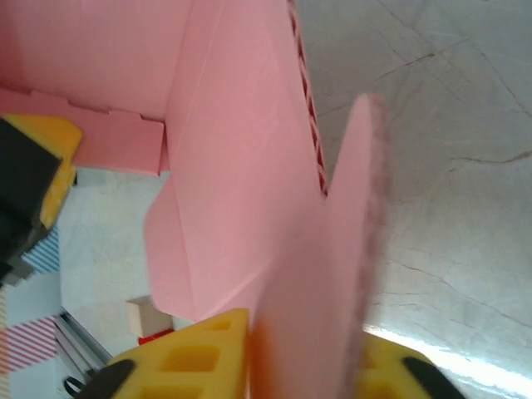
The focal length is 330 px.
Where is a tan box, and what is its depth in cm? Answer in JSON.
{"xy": [148, 320], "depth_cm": 28.8}
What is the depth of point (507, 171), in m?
0.12
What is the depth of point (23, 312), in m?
0.60
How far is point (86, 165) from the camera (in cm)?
20.5
